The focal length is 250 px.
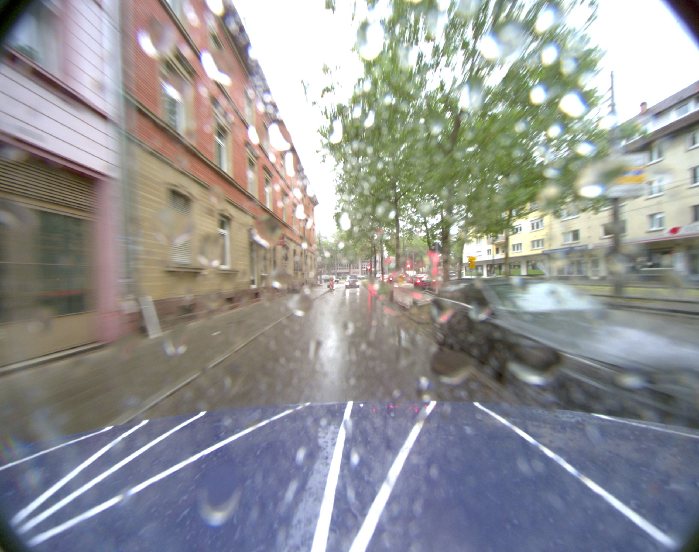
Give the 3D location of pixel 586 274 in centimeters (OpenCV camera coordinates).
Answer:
(2498, -45, 2602)

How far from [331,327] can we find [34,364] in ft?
19.9

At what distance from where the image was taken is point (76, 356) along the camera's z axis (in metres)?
4.55

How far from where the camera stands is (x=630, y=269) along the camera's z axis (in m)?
24.1

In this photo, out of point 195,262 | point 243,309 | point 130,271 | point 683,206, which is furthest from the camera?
point 683,206

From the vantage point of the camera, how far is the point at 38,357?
157 inches

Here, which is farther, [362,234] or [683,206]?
[362,234]

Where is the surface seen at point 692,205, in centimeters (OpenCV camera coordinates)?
(2491, -533, 1792)

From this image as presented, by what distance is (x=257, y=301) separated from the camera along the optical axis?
41.9 ft

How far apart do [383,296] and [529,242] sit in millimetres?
29072

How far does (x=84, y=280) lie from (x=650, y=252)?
35.5 meters

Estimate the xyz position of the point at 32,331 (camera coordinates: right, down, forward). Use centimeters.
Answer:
(-509, 85, 393)

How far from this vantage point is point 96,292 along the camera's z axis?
4.87 metres

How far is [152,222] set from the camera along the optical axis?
6165 millimetres

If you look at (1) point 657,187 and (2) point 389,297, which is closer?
(2) point 389,297

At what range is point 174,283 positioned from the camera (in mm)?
6959

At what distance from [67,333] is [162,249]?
2678 mm

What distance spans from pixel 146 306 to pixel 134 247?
143 cm

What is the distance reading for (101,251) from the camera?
4.89 meters

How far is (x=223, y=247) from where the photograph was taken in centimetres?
1024

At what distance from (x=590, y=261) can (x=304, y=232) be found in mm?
30343

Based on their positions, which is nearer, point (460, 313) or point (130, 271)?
point (460, 313)

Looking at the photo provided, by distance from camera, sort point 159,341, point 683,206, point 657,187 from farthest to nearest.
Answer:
point 657,187 > point 683,206 > point 159,341
